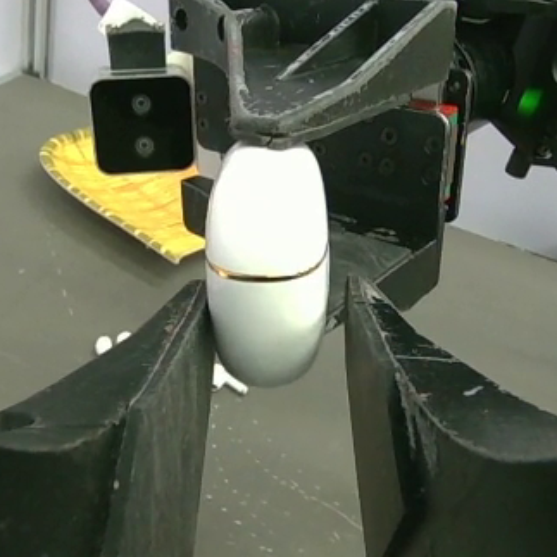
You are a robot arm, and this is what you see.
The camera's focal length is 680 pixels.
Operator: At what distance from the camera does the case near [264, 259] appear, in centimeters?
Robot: 11.5 centimeters.
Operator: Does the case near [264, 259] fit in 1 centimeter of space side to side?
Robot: No.
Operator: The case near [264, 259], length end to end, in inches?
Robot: 1.8 inches.
